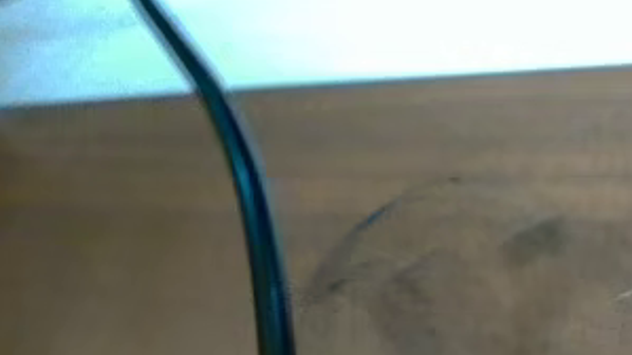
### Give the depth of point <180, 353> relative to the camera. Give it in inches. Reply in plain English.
The camera sees point <180, 353> at a depth of 25.9 inches.

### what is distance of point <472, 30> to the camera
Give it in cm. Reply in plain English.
The distance between the lens and point <472, 30> is 62.3 centimeters.

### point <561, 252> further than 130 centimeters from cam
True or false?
false

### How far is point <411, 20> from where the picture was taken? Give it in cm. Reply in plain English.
Relative to the camera, point <411, 20> sits at a depth of 63.0 centimeters.

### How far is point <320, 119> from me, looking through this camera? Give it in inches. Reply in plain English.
The depth of point <320, 119> is 28.6 inches.

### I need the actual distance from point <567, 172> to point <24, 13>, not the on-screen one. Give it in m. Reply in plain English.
Going straight from point <567, 172> to point <24, 13> covers 0.596 meters.

